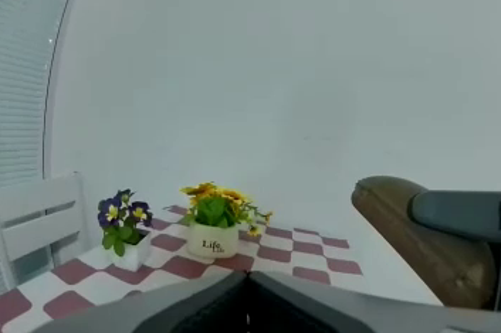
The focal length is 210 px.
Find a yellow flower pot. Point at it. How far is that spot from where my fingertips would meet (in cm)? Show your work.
Where the fingertips would meet: at (261, 267), depth ≈ 11.0 cm
Yellow flower pot: at (213, 243), depth ≈ 37.0 cm
Ahead = object depth − fingertip depth = 37.0 − 11.0 = 26.0 cm
Right of the fingertips ≈ -6.8 cm
Down from the fingertips ≈ 7.9 cm
Total distance = √(ahead² + right² + down²) = √(26.0² + (-6.8)² + 7.9²) = 28.0 cm
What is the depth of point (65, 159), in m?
0.589
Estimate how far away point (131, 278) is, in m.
0.269
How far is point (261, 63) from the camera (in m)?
0.590
